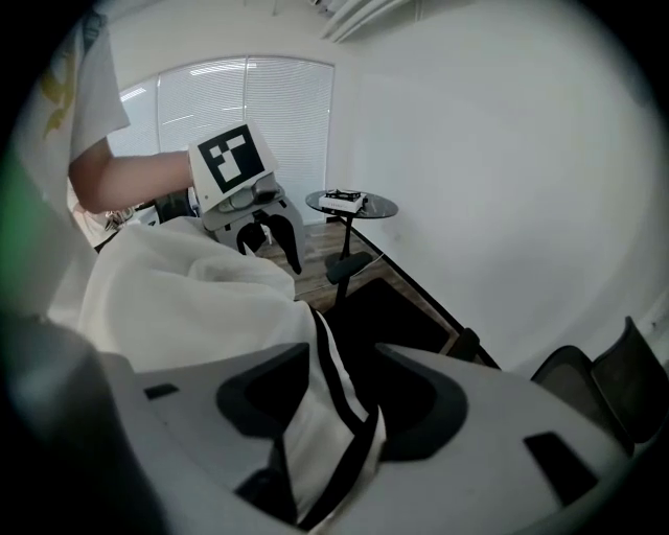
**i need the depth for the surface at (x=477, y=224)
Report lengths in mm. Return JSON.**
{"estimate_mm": 871}

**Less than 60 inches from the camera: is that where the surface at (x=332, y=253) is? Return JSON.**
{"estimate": false}

